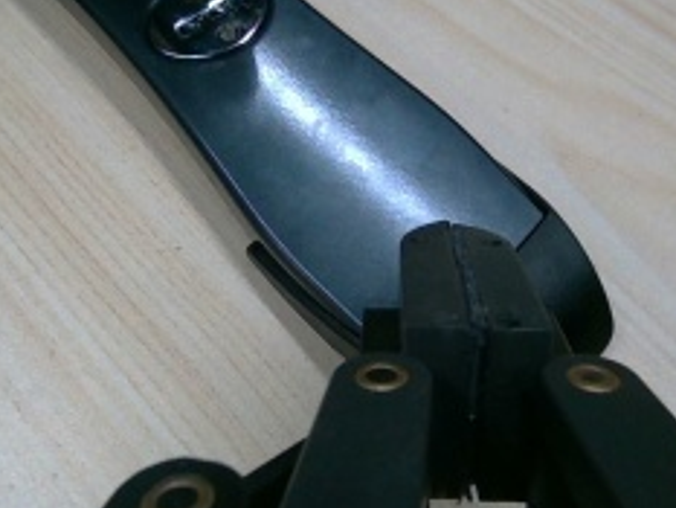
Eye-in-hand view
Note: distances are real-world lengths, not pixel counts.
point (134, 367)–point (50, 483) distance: 2.4cm
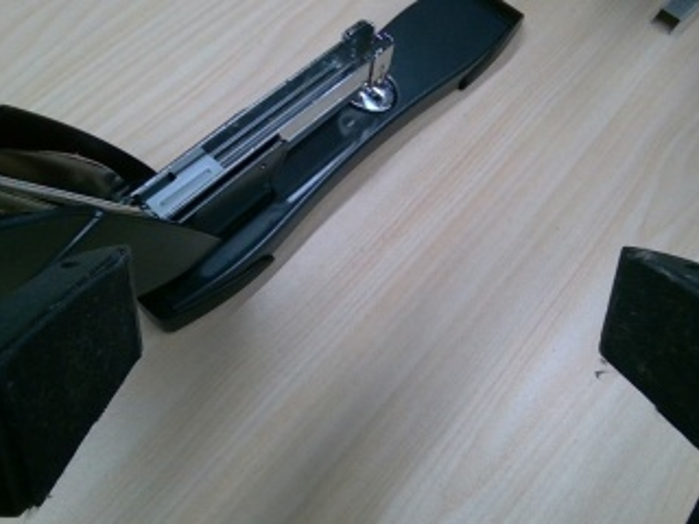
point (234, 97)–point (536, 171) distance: 14.8cm
